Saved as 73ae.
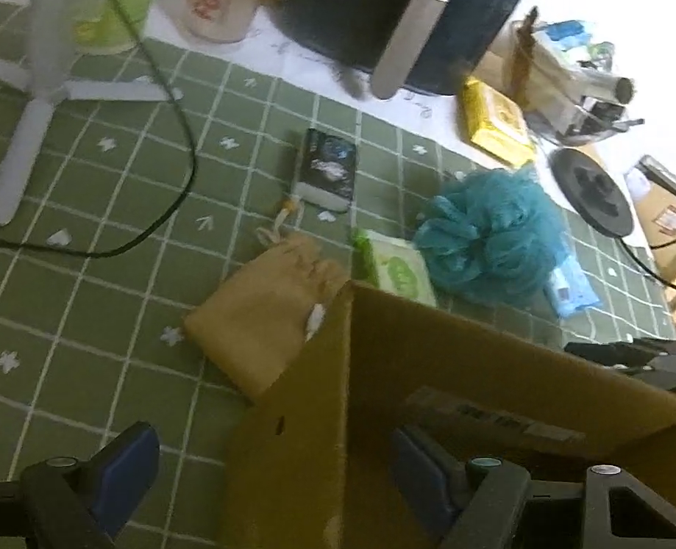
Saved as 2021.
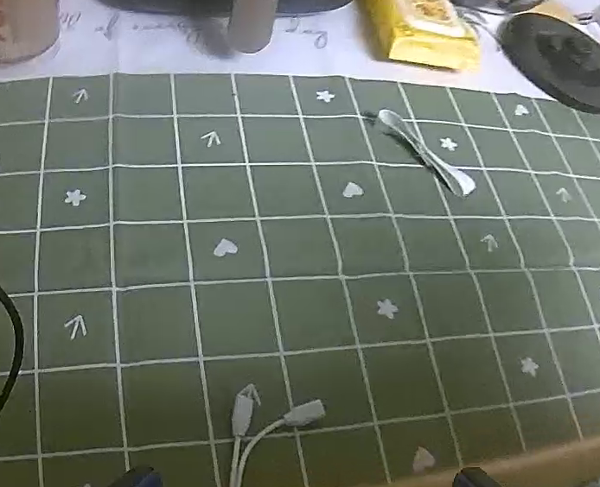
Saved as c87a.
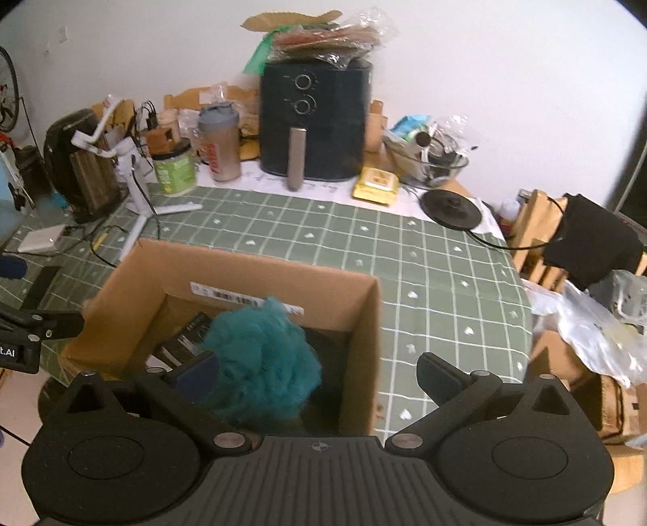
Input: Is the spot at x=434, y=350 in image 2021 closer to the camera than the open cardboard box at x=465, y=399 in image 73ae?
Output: No.
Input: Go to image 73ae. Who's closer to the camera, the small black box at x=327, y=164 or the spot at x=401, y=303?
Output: The spot at x=401, y=303.
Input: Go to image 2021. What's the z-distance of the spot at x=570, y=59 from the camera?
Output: 24.8 in.
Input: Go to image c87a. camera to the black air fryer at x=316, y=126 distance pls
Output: 23.1 in.
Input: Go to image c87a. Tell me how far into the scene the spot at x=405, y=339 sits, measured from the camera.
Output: 16.7 in.
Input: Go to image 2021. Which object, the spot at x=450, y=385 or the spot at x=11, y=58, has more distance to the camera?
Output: The spot at x=11, y=58.
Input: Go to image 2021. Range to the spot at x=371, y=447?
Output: 14.2 in.
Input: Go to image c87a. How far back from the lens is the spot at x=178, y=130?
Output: 23.0 in.
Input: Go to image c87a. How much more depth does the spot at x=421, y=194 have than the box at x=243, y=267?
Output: 15.8 in.
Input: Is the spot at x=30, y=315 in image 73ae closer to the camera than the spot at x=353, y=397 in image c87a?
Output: No.
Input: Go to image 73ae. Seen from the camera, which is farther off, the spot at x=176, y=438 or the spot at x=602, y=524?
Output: The spot at x=176, y=438.
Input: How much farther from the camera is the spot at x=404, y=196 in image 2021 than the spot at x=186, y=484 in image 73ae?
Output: 6.9 in.
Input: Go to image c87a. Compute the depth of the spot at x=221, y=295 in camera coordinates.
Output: 12.7 in.
